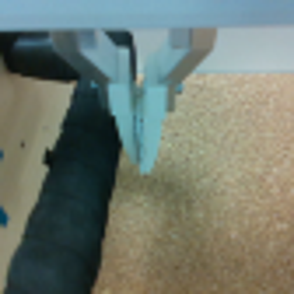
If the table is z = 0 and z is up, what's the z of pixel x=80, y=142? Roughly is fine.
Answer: Around 11 cm
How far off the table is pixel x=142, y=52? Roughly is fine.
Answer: Around 2 cm
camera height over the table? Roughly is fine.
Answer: Around 28 cm
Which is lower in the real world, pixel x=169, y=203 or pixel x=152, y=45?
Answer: Pixel x=169, y=203
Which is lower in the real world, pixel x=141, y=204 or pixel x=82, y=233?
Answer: Pixel x=141, y=204
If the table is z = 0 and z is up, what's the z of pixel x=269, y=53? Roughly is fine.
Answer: Around 2 cm
